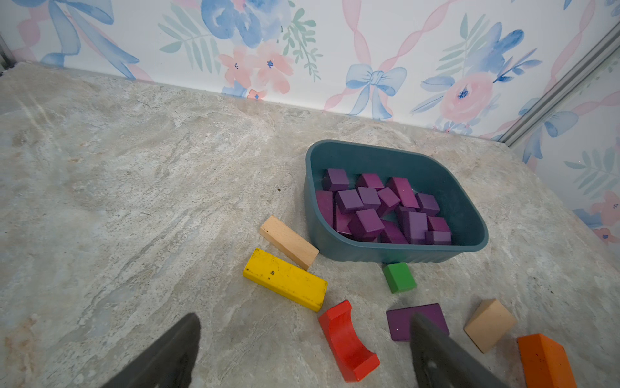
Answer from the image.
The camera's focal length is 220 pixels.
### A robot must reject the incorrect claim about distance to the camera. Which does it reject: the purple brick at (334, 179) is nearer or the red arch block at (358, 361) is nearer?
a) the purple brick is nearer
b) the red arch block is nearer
a

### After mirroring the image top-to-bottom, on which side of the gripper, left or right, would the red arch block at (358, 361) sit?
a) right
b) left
a

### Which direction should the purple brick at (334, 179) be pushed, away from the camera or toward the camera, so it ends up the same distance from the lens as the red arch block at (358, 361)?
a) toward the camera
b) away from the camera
a

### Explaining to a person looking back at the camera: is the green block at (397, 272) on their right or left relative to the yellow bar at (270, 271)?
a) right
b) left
b

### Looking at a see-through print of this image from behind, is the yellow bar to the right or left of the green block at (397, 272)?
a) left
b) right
b

